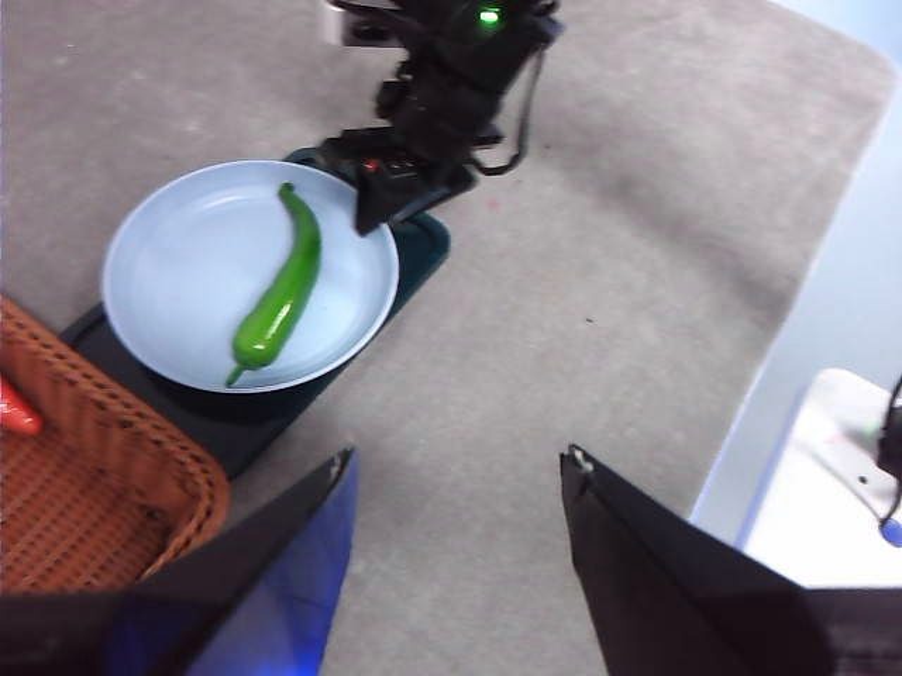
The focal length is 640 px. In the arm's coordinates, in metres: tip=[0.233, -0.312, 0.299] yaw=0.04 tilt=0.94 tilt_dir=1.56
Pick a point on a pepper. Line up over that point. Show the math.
Pepper: at (279, 290)
Where the gripper would land: (429, 653)
Gap right in the picture ≈ -0.112 m
Gap up in the picture ≈ 0.226 m
Picture right, in the arm's axes = (cos(yaw), sin(yaw)) = (cos(0.04), sin(0.04)) = (0.999, 0.040)
Picture up, in the arm's axes = (-sin(yaw), cos(yaw)) = (-0.040, 0.999)
Move = gap right * picture right + gap up * picture up = -0.112 * (0.999, 0.040) + 0.226 * (-0.040, 0.999) = (-0.121, 0.221) m
Goal = tip + move = (0.233, -0.312) + (-0.121, 0.221) = (0.112, -0.091) m
Length of the move = sqrt((-0.121)^2 + 0.221^2) = 0.252 m
Lined up already (within 0.02 m)? 0.252 >= 0.02, so no
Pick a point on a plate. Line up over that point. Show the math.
Plate: at (171, 266)
Where the gripper would land: (429, 653)
Gap right in the picture ≈ -0.194 m
Gap up in the picture ≈ 0.251 m
Picture right, in the arm's axes = (cos(yaw), sin(yaw)) = (cos(0.04), sin(0.04)) = (0.999, 0.040)
Picture up, in the arm's axes = (-sin(yaw), cos(yaw)) = (-0.040, 0.999)
Move = gap right * picture right + gap up * picture up = -0.194 * (0.999, 0.040) + 0.251 * (-0.040, 0.999) = (-0.204, 0.243) m
Goal = tip + move = (0.233, -0.312) + (-0.204, 0.243) = (0.029, -0.069) m
Length of the move = sqrt((-0.204)^2 + 0.243^2) = 0.317 m
Lined up already (within 0.02 m)? 0.317 >= 0.02, so no
